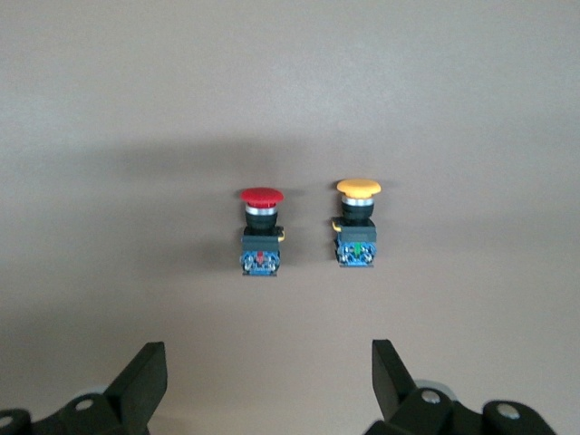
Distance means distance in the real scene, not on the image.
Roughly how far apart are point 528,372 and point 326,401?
9.16 inches

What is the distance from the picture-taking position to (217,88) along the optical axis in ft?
1.004

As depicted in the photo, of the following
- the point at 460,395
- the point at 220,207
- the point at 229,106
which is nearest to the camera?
the point at 229,106

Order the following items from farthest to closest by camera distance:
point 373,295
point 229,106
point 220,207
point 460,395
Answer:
point 460,395
point 373,295
point 220,207
point 229,106

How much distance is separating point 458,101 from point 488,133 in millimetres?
43

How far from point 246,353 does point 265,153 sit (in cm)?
21.4

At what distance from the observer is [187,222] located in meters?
0.337

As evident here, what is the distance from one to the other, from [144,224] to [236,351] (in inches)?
6.46

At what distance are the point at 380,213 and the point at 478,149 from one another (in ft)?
0.356

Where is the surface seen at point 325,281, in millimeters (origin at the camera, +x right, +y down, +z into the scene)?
(34, 64, 358)

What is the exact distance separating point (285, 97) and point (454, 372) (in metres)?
0.349

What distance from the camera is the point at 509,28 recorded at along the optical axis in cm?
30.1

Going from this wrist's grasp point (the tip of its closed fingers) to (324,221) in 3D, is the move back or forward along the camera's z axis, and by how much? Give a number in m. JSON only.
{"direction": "forward", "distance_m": 0.178}

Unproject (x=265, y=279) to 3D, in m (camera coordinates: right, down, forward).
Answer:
(-0.027, 0.061, 0.355)

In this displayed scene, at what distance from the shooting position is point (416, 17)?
0.296 meters

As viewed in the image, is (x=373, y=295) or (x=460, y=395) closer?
(x=373, y=295)

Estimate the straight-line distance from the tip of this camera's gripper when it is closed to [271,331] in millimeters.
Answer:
215

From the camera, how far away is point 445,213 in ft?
1.125

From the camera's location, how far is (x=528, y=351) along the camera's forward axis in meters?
0.388

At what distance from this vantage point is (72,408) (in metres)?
0.101

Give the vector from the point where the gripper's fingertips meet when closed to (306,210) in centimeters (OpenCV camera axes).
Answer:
(2.5, -6.8, 17.4)

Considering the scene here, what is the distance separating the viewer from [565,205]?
0.345 m

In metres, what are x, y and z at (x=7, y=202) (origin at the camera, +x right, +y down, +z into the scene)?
(-0.267, -0.015, 0.326)

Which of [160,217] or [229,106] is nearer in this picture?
[229,106]

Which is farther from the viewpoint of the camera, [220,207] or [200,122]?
[220,207]

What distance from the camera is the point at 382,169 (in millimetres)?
329

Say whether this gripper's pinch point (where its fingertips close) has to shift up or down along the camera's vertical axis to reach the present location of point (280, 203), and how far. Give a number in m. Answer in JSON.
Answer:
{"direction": "up", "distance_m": 0.075}
